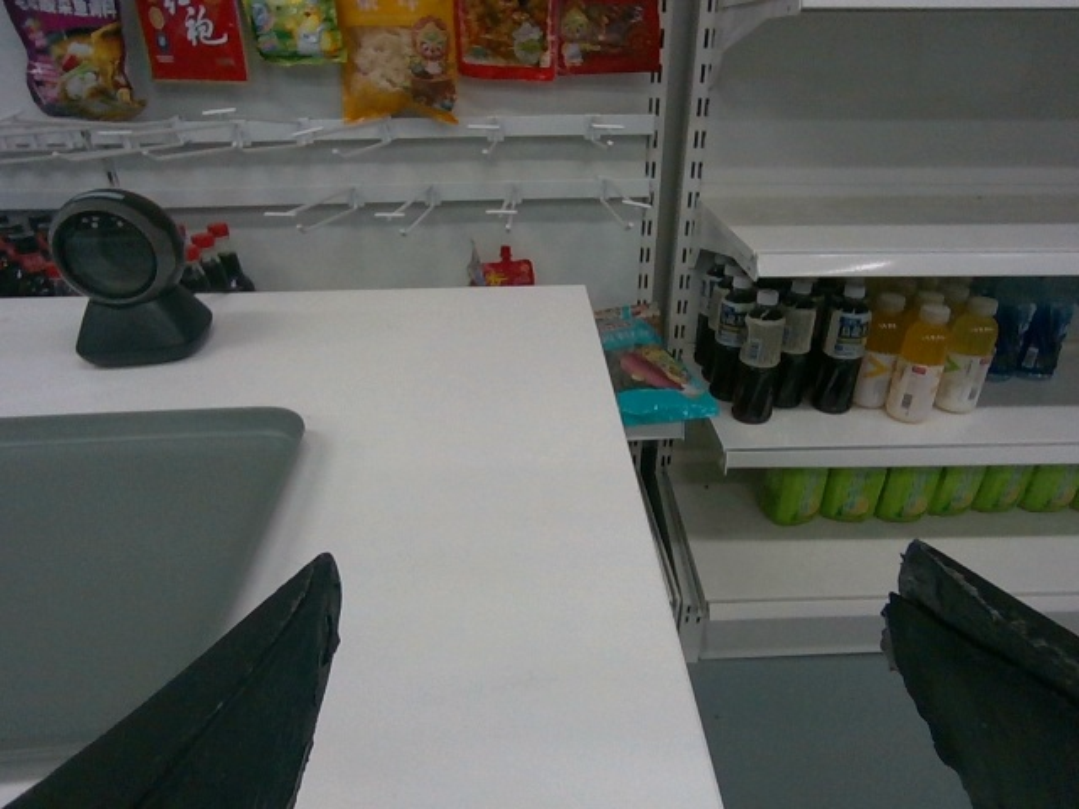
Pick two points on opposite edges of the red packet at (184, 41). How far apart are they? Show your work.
Physical span ≈ 14.2 cm
Edges: (145, 41), (243, 41)
Apparent span = 243 - 145 = 98 px
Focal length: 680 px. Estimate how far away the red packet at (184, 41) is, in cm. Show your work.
Depth = focal length × physical span / apparent span = 680 × 14.2 / 98 = 98.5 cm
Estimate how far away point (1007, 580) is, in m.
1.124
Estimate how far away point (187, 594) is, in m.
0.335
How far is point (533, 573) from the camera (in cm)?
35.5
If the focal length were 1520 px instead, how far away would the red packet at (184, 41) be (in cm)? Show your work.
Depth = focal length × physical span / apparent span = 1520 × 14.2 / 98 = 220.2 cm
